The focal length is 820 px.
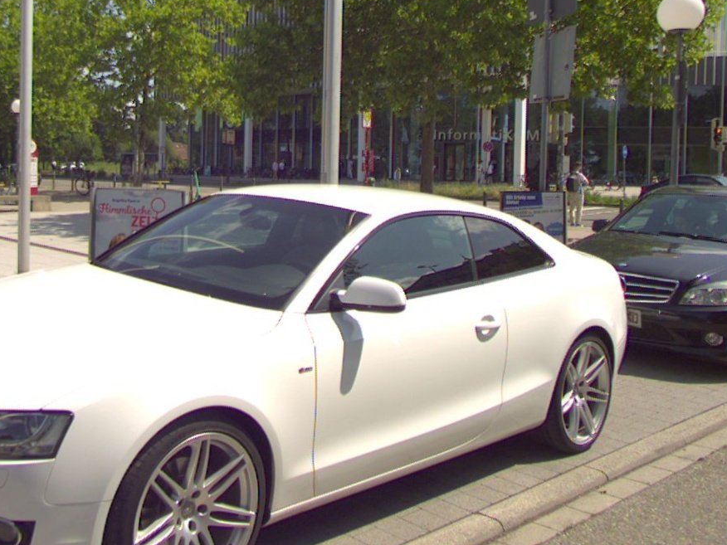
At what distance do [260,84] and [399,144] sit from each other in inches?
2143

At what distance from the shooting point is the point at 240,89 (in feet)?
62.9

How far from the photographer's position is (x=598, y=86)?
2064 centimetres

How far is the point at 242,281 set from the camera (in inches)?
201

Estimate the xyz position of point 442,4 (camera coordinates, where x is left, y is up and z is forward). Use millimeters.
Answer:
(-1600, 5307, 17161)

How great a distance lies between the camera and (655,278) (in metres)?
7.03

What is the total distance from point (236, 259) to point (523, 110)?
5776 cm

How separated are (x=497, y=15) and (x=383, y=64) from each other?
484cm

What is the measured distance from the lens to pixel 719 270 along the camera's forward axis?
23.6 ft

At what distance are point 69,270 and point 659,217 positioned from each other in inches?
271

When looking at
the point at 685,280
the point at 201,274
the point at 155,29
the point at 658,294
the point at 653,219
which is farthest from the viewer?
the point at 155,29

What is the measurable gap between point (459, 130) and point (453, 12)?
5582cm

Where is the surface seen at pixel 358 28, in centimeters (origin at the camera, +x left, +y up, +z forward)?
(14, 599, 2100)

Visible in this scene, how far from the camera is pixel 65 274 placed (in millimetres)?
3652

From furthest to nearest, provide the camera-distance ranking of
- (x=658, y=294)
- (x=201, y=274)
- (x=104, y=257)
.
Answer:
(x=658, y=294), (x=201, y=274), (x=104, y=257)

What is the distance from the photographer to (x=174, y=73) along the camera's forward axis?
27.9m

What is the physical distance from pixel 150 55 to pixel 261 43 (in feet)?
35.0

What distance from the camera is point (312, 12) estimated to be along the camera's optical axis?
18.6m

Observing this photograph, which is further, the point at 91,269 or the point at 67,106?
the point at 67,106

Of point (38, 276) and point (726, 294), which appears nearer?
point (38, 276)

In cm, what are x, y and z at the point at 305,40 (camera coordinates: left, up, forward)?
(157, 614, 2239)

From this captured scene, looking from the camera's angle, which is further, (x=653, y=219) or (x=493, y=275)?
(x=653, y=219)

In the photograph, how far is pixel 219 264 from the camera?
4.81m
